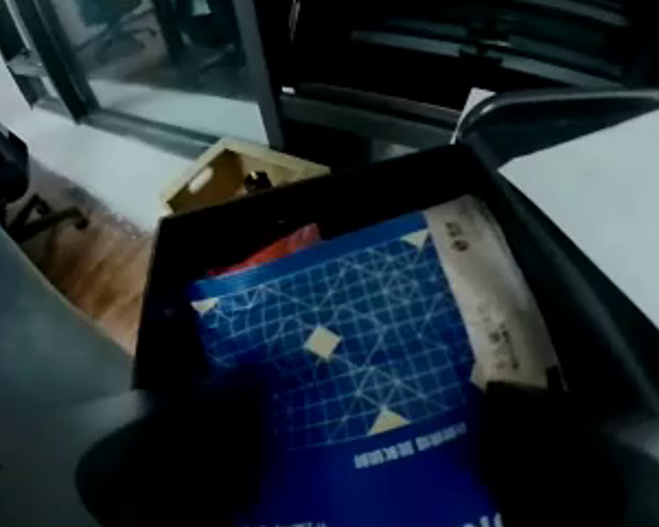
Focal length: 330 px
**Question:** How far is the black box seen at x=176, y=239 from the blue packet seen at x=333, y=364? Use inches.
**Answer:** 3.2 inches

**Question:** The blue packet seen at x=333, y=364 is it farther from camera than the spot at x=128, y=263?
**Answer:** No

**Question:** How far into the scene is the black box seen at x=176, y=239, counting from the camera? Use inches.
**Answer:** 5.2 inches

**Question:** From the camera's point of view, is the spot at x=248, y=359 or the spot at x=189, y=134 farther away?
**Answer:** The spot at x=189, y=134

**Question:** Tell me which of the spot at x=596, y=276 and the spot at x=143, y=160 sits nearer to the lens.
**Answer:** The spot at x=596, y=276

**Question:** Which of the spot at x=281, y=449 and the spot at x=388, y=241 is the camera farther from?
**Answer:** The spot at x=388, y=241

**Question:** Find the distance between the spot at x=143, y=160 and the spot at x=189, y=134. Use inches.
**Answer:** 9.8 inches

